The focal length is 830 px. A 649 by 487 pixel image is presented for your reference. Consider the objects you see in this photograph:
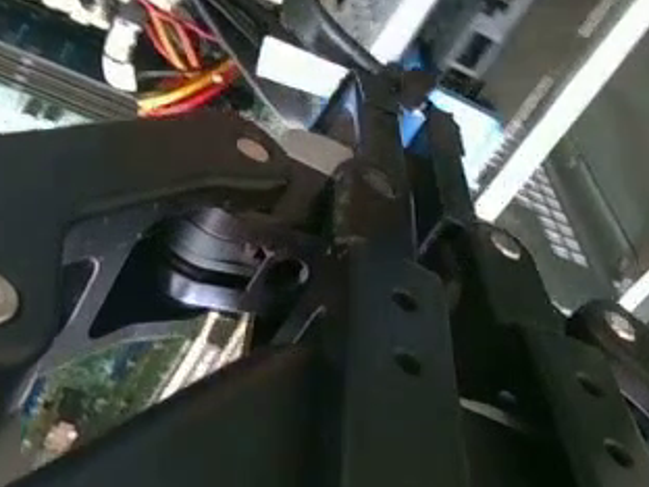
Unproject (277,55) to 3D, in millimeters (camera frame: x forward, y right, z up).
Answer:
(156, -9, 36)

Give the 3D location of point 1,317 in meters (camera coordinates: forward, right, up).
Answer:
(0.070, -0.027, -0.006)

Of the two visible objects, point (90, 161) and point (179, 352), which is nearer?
point (90, 161)

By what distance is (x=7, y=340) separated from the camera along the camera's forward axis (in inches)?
2.72

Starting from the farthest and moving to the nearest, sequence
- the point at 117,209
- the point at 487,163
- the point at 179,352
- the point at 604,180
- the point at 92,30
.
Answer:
the point at 179,352
the point at 92,30
the point at 604,180
the point at 487,163
the point at 117,209

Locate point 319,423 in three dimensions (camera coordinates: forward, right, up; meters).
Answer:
(0.077, 0.000, -0.016)

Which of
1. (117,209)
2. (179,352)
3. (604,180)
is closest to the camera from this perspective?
(117,209)

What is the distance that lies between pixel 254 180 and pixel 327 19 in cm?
6.3

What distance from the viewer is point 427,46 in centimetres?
17.2

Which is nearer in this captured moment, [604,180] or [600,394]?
[600,394]

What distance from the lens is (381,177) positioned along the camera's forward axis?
121 millimetres

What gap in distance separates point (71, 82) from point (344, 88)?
0.609 ft

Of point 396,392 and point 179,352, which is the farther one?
point 179,352

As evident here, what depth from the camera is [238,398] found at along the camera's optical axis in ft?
0.255

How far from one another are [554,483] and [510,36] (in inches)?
4.21

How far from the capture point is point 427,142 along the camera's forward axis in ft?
0.478

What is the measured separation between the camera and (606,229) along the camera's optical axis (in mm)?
247

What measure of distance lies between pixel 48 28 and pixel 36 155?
0.220 metres

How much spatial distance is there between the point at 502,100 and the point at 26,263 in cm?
12.2

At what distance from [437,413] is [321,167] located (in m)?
0.054

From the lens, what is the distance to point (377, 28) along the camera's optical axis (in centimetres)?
18.0

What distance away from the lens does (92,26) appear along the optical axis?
30.0cm

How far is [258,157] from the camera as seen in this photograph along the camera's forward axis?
11.1 centimetres
